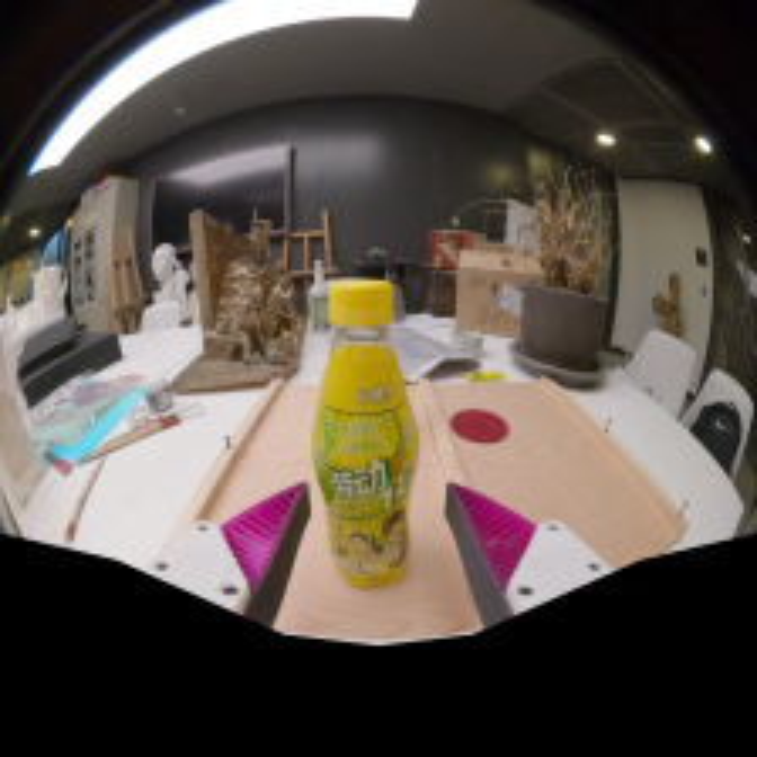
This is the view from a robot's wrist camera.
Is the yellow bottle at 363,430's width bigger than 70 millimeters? nope
